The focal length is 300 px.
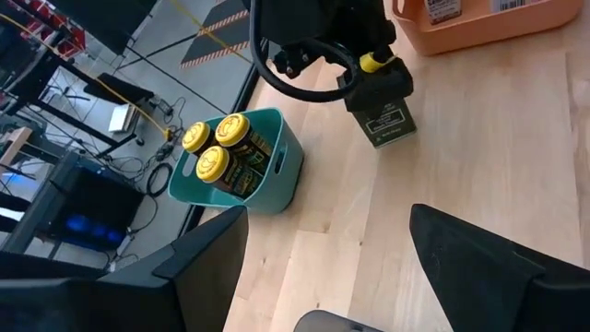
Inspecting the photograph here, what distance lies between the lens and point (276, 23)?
0.203 m

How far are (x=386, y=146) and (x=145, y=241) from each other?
7.118 feet

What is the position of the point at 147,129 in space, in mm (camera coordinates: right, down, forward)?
(-1512, -393, 2988)

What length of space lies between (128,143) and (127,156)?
7.66 inches

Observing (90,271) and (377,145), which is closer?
(377,145)

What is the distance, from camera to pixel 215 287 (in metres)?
0.078

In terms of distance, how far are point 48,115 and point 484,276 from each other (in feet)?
12.188

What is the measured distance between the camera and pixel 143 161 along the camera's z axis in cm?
270.6

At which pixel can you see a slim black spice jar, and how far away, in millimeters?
(383,109), 334 millimeters

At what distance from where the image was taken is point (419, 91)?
0.399m

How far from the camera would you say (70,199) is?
6.628ft

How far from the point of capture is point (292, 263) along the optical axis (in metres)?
0.379

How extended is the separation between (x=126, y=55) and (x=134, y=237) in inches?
130.90

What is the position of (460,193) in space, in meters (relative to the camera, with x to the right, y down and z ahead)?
(0.170, 0.026, 0.310)

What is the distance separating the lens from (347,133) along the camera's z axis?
0.432 m

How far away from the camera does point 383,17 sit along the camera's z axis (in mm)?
261

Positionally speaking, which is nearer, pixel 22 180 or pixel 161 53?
pixel 22 180

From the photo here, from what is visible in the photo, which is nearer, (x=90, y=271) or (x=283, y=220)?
(x=283, y=220)
